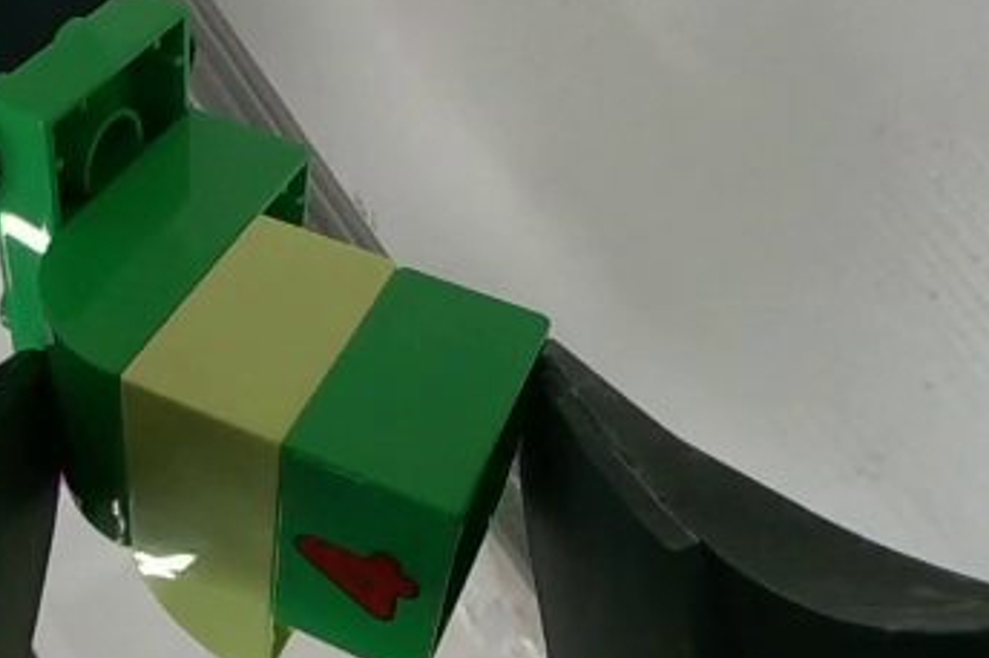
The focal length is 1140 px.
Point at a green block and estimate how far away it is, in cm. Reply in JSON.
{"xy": [401, 443], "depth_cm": 11.5}
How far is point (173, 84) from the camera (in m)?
0.153
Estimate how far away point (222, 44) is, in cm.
41.2
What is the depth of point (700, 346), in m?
0.292
